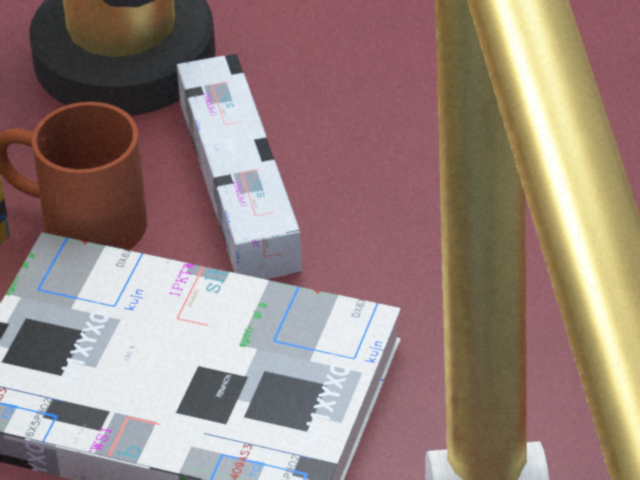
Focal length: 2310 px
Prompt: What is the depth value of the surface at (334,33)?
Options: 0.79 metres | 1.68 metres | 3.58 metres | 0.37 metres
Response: 1.68 metres

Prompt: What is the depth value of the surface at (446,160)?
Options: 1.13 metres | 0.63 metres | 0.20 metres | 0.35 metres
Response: 1.13 metres

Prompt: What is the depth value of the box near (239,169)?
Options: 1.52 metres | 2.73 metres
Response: 1.52 metres

